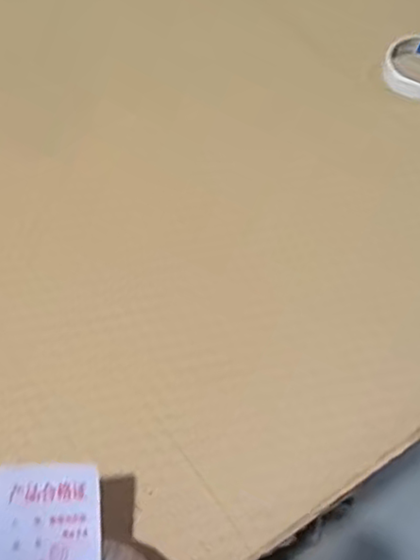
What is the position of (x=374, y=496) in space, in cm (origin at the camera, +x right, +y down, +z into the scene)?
(34.2, 45.1, 137.7)

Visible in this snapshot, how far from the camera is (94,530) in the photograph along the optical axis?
16.90 inches

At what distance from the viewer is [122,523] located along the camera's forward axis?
0.510 meters

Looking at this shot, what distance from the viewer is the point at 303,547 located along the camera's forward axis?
134.2cm

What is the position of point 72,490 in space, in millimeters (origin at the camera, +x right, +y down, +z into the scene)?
(-93, 141, 428)

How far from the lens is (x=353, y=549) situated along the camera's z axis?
4.360 feet

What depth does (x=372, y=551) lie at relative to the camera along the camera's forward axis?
132.6cm

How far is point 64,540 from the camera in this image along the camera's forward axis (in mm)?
415

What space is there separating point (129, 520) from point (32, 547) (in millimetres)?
125

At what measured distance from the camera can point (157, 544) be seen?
50.5 cm

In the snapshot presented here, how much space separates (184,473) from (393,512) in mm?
974

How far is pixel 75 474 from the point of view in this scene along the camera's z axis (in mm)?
433

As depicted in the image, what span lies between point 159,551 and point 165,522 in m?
0.023

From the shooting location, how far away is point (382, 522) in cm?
135.4

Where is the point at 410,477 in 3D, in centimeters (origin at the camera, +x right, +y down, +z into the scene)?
(42.5, 42.1, 141.6)
